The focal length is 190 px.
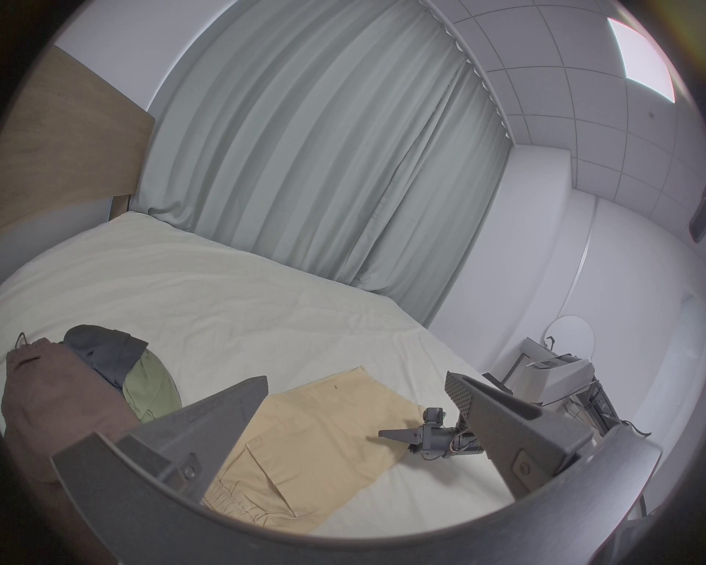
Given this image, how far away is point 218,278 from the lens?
23.10 inches

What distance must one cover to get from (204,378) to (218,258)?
0.633m

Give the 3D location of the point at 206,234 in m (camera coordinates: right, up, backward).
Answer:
(-0.808, 0.267, -0.876)

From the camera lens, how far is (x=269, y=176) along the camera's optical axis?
897 mm

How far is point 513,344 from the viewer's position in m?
1.711

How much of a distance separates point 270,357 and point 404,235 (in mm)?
1375

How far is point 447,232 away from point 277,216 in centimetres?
153.9

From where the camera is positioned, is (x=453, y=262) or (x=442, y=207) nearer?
(x=442, y=207)

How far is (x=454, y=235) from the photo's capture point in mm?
1791

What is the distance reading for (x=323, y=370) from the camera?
455 millimetres

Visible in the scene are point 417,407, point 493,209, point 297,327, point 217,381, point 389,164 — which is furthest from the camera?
point 493,209

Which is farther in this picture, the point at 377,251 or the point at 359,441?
the point at 377,251

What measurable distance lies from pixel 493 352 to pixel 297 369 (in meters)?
2.247

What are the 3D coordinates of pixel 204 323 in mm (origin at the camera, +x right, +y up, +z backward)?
(-349, -95, -376)

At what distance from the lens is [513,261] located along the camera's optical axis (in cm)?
169.5

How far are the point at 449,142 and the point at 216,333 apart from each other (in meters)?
1.946

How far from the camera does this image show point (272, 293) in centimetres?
71.1

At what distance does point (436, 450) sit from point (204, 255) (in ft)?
3.157

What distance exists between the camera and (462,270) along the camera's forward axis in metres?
2.039

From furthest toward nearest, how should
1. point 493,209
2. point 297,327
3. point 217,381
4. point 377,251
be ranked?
1. point 493,209
2. point 377,251
3. point 297,327
4. point 217,381

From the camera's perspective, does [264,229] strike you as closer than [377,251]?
Yes

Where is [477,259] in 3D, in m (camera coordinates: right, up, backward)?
(1.429, 0.265, -1.950)

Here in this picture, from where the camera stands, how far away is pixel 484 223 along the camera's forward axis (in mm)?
1916
